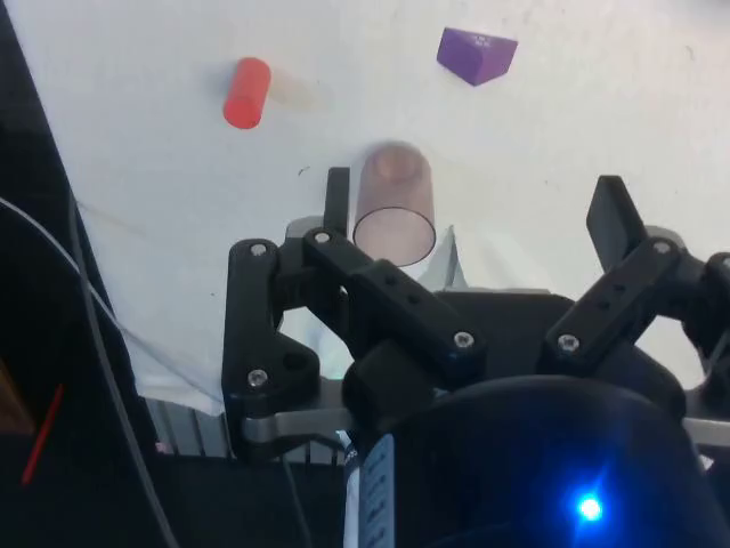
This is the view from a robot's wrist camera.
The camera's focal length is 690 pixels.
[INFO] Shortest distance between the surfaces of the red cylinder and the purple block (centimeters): 13.2
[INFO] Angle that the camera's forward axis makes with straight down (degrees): 47
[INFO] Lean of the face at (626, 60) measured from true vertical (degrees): 90
